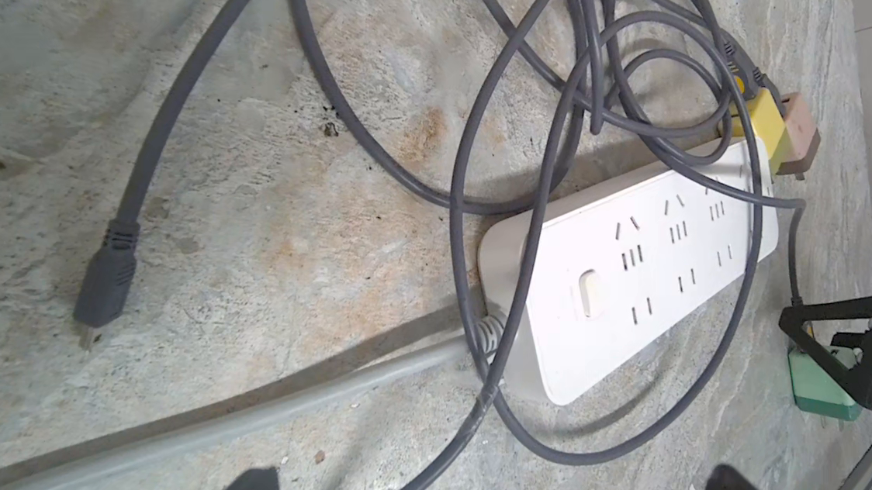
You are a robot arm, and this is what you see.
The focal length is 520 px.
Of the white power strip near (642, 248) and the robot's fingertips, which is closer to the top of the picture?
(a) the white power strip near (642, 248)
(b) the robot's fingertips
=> (a) the white power strip near (642, 248)
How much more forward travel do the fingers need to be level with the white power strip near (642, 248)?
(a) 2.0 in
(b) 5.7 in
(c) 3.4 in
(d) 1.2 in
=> (b) 5.7 in
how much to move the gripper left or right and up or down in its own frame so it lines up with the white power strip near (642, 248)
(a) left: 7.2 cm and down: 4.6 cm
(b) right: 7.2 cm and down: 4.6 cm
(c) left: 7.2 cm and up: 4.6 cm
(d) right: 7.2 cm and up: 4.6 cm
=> (b) right: 7.2 cm and down: 4.6 cm
